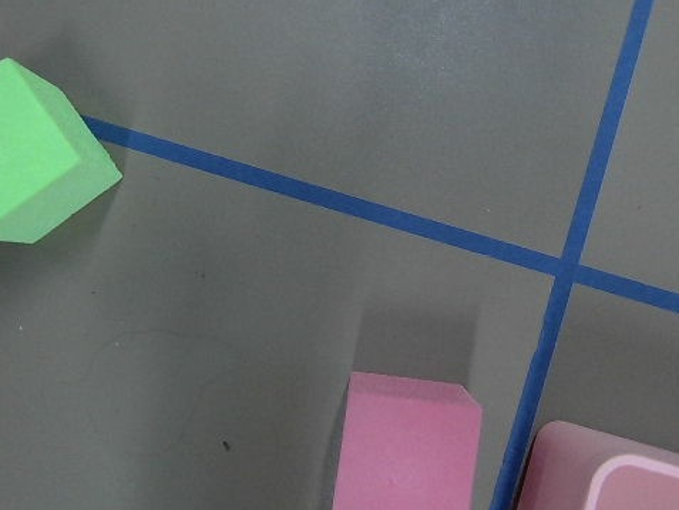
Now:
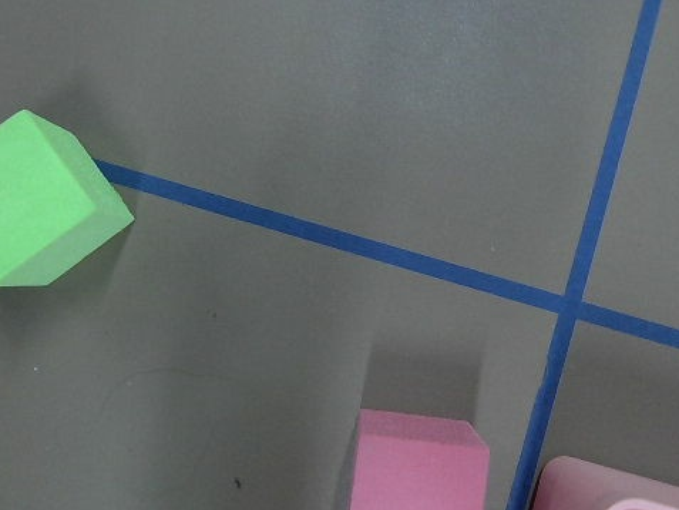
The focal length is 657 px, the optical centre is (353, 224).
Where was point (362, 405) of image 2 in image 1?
[353, 367]
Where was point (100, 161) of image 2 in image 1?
[87, 117]
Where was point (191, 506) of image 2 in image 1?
[179, 468]
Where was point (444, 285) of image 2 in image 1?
[439, 247]
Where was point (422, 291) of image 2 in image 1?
[415, 252]
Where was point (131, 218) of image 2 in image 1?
[119, 175]
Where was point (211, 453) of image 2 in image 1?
[200, 415]
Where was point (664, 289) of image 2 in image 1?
[663, 253]
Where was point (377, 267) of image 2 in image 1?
[371, 227]
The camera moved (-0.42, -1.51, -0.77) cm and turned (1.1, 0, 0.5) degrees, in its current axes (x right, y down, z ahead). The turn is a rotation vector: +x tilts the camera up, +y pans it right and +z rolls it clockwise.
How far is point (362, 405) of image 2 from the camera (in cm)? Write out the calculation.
Match in image 1: (353, 367)
Lens distortion: small
Corrected for the turn = (353, 367) rotated by (-1.1, 0, -0.5) degrees = (354, 380)
Shift in y = 380 − 405 = -25 px
Pixels from centre = 380 − 224 = 156 px
Depth = (focal length × move down − pixels from centre × move ahead) / shift = (657 × (-1.51) − 156 × (-0.77)) / (-25) = (-992.07 − (-120.12)) / (-25) = -871.95 / (-25) = 34.9 cm
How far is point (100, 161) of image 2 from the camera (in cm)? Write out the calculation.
Match in image 1: (87, 117)
Lens distortion: small
Corrected for the turn = (87, 117) rotated by (-1.1, 0, -0.5) degrees = (87, 132)
Shift in y = 132 − 161 = -29 px
Pixels from centre = 132 − 224 = -92 px
Depth = (focal length × move down − pixels from centre × move ahead) / shift = (657 × (-1.51) − (-92) × (-0.77)) / (-29) = (-992.07 − 70.84) / (-29) = -1062.91 / (-29) = 36.7 cm
